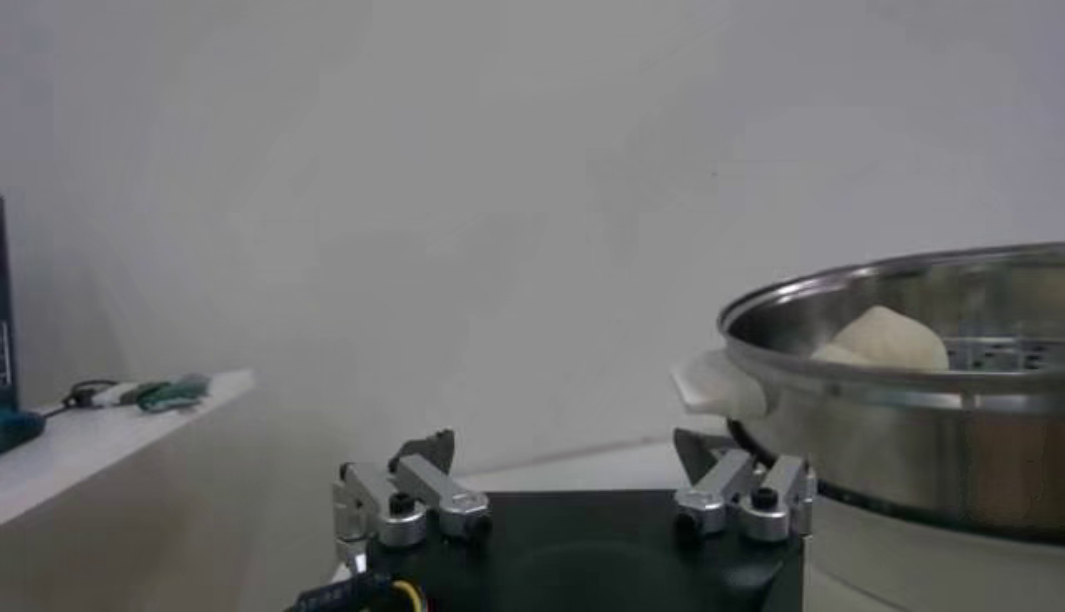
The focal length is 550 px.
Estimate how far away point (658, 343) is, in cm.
69.5
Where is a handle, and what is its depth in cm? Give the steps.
Location: (719, 391)
Edges: (685, 408), (749, 376)
Size in pixels = √((749 − 685)² + (408 − 376)²) = 72 px
Actual size ≈ 4.2 cm
Distance = focal length × actual size / size in pixels = 550 × 4.2 / 72 = 32.1 cm
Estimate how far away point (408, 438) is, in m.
0.728
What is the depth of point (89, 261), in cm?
69.3
